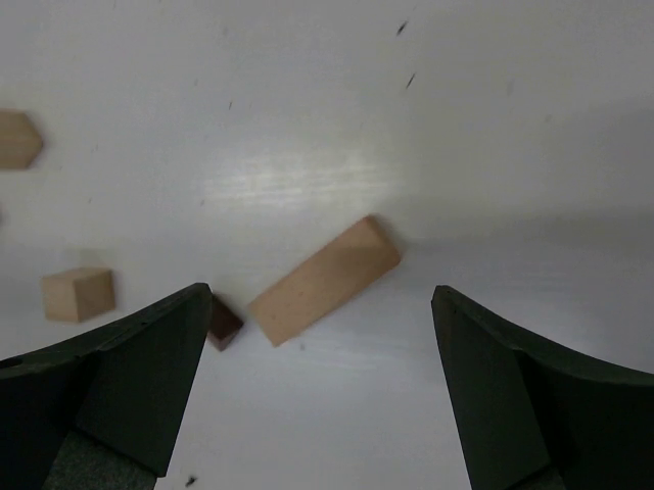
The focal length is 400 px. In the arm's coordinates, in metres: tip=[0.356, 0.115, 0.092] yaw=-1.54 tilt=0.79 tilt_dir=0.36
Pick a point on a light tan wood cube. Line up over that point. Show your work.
Light tan wood cube: at (21, 143)
Where the gripper would land: (363, 263)
Offset right in the image ≈ -0.234 m
Offset up in the image ≈ 0.068 m
Image right, in the arm's axes = (cos(yaw), sin(yaw)) = (cos(-1.54), sin(-1.54)) = (0.031, -1.000)
Image up, in the arm's axes = (-sin(yaw), cos(yaw)) = (1.000, 0.031)
Move = offset right × image right + offset up × image up = -0.234 × (0.031, -1.000) + 0.068 × (1.000, 0.031) = (0.061, 0.236) m
Target = tip + move = (0.356, 0.115) + (0.061, 0.236) = (0.417, 0.351) m
Length of the move = √(0.061² + 0.236²) = 0.244 m
Lined up before moving (within 0.02 m)? 0.244 ≥ 0.02, so no
